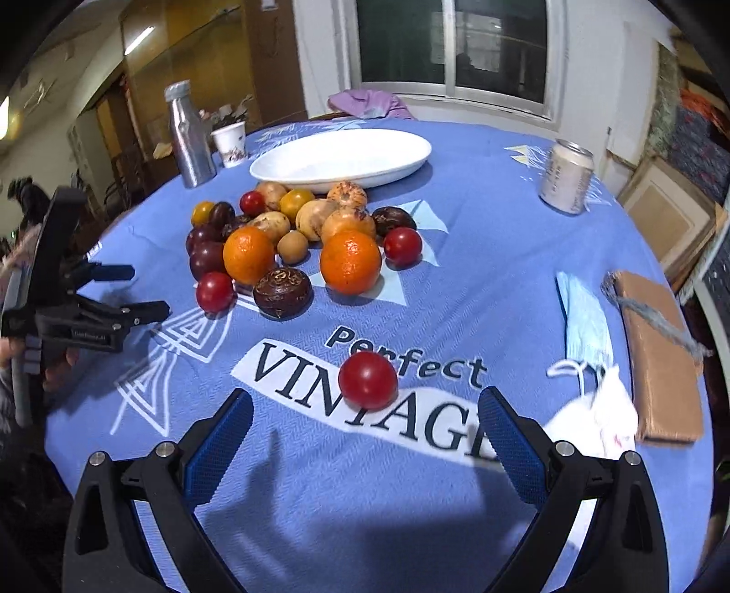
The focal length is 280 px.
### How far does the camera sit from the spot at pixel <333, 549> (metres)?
0.10

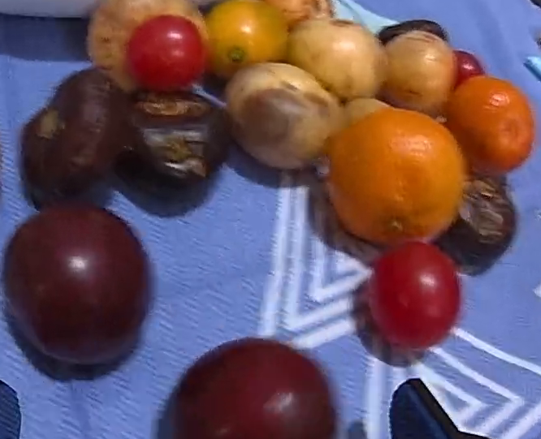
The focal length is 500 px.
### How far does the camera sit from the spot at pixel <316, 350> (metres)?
0.14

